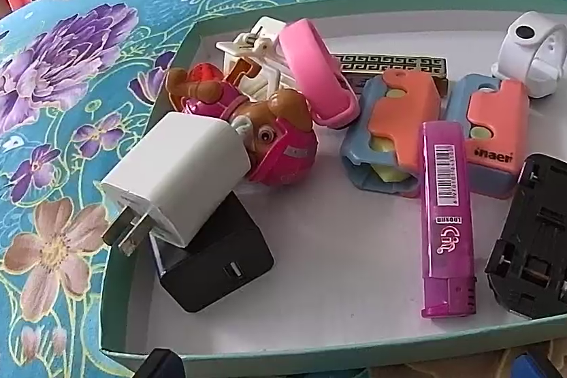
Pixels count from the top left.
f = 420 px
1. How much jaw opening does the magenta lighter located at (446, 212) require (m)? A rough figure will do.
0.02
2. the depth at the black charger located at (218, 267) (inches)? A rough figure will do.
6
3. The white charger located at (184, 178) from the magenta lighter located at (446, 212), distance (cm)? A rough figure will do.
10
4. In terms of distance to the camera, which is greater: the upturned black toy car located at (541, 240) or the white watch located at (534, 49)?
white watch
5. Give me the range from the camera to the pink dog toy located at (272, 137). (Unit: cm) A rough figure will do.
17
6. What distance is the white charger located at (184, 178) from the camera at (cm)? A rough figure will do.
13
